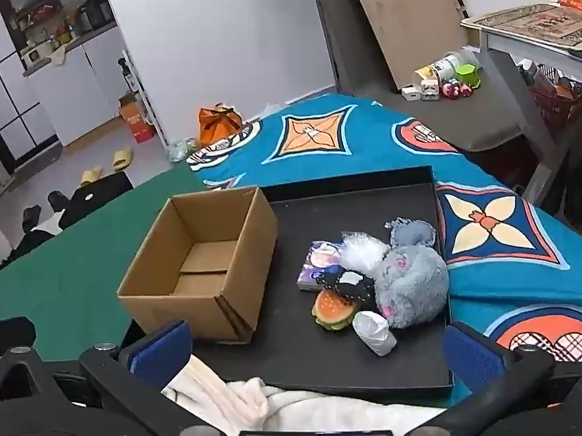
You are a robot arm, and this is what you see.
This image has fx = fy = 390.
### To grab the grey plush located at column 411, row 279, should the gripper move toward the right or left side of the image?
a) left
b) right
b)

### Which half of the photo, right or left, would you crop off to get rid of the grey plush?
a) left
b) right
b)

